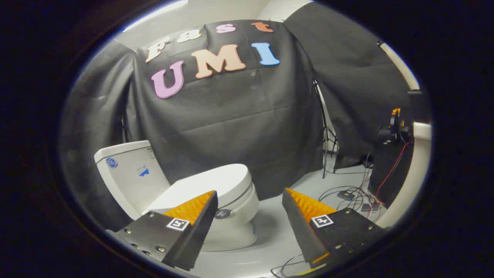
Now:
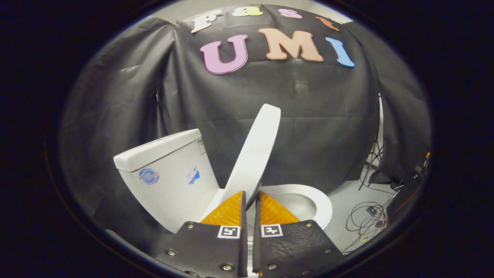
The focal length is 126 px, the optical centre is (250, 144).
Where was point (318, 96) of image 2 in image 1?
[242, 99]
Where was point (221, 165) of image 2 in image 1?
[175, 173]
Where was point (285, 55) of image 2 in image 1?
[210, 72]
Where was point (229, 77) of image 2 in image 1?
[172, 99]
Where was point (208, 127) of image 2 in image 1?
[163, 143]
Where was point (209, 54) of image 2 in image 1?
[157, 81]
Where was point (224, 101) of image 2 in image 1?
[169, 119]
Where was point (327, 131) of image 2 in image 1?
[256, 127]
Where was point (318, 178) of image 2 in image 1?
[265, 172]
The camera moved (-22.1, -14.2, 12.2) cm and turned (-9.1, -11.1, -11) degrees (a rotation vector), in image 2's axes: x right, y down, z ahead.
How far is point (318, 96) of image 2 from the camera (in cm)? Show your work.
In image 1: (242, 99)
Lens distortion: too large to triangulate
Depth by eye ≈ 60.8 cm
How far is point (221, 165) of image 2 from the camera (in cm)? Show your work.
In image 1: (175, 173)
Lens distortion: too large to triangulate
Depth by eye ≈ 83.0 cm
